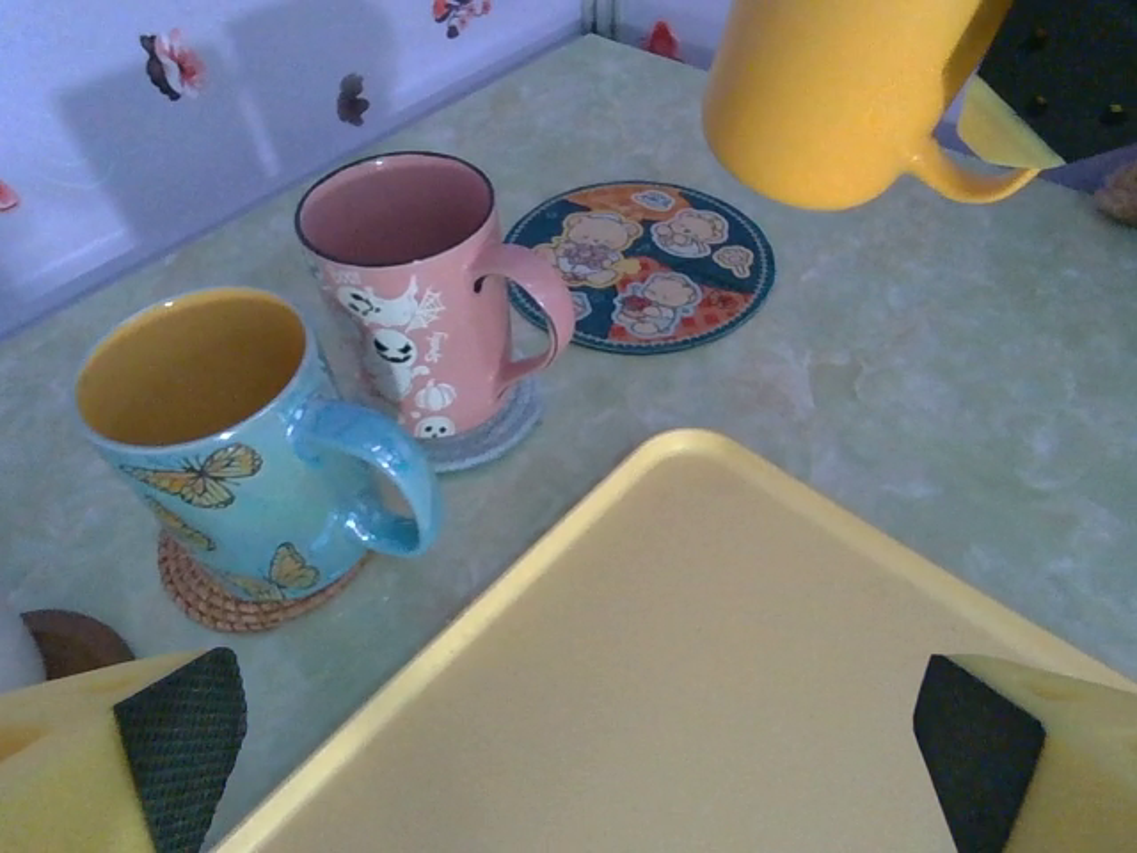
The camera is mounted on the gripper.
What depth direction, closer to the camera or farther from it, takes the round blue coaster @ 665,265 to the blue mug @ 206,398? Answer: Closer
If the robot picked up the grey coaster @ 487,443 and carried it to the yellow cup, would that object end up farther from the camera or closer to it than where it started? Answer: Closer
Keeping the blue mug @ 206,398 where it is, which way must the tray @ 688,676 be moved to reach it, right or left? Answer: Left
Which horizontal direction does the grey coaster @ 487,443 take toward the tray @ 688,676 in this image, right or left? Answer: Right
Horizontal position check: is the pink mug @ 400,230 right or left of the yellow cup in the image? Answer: Left
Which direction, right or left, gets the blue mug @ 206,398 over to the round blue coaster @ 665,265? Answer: Right
